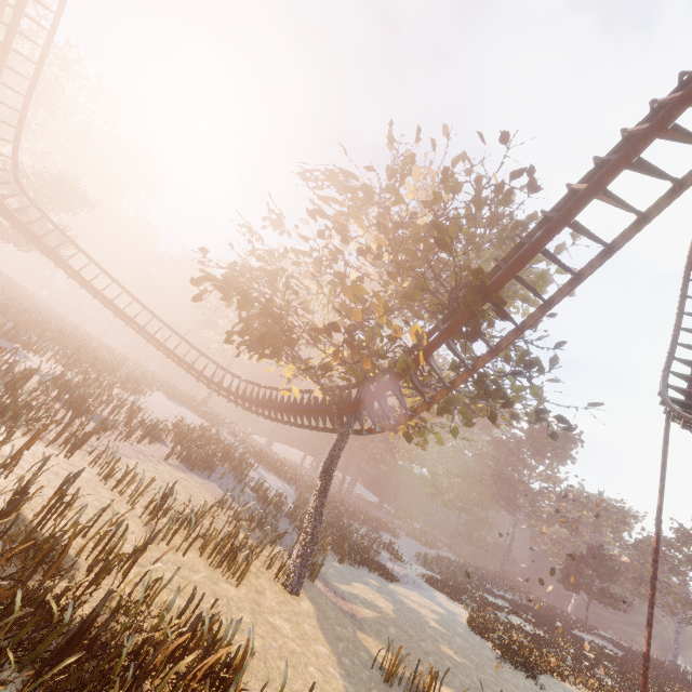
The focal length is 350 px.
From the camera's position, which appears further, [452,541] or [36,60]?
[452,541]

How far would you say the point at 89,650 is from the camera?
5.47 m

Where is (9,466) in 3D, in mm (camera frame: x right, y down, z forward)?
(-8206, 2937, 8430)

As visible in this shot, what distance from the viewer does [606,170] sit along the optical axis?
834cm

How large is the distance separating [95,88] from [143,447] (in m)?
65.5

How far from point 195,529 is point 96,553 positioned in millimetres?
3652

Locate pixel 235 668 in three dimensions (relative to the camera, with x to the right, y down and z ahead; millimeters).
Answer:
(-2182, 6355, 6812)

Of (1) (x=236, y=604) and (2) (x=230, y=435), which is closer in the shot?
(1) (x=236, y=604)

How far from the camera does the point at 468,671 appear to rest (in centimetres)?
1416

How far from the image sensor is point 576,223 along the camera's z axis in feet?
28.7

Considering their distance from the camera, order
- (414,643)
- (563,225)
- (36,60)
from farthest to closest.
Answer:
1. (36,60)
2. (414,643)
3. (563,225)

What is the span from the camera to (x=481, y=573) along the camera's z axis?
46.2 m

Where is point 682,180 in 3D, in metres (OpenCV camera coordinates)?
(7.80, -3.84, 8.02)

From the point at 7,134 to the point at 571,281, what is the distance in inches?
2079

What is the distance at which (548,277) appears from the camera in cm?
1487

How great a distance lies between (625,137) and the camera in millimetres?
9266

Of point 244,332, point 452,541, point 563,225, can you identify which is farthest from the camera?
point 452,541

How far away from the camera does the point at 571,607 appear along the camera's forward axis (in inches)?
2281

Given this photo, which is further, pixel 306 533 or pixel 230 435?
pixel 230 435

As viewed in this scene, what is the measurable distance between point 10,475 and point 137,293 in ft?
269

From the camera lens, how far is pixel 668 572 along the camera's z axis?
53938 millimetres

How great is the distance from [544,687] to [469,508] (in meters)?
66.1

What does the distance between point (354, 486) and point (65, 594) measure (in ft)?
209
